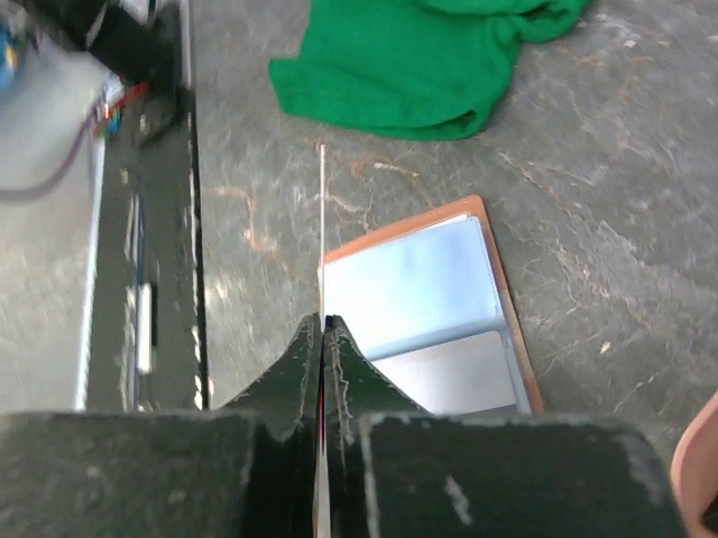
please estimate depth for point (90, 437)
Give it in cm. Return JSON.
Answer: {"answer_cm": 3.2}
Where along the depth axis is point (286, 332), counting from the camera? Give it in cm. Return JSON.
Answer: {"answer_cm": 29.8}
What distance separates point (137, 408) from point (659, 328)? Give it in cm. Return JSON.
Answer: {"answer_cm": 31.3}
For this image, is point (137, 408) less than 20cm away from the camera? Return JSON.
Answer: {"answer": false}
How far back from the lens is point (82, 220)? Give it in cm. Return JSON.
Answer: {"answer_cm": 45.3}
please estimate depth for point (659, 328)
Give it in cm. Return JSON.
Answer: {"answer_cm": 21.0}
